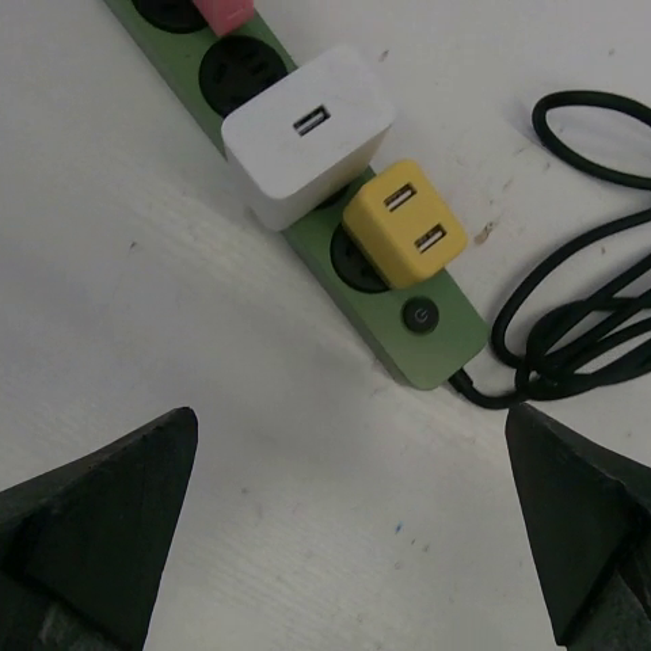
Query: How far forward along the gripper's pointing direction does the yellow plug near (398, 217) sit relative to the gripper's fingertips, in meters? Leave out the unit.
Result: 0.072
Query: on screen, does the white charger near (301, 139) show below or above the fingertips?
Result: above
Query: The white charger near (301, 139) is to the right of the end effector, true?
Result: no
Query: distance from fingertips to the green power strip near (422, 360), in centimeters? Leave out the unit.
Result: 9.1
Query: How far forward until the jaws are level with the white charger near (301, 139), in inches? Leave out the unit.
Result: 3.0
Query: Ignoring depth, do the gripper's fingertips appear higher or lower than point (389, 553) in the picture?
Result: higher
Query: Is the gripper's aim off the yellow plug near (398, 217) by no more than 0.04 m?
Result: yes
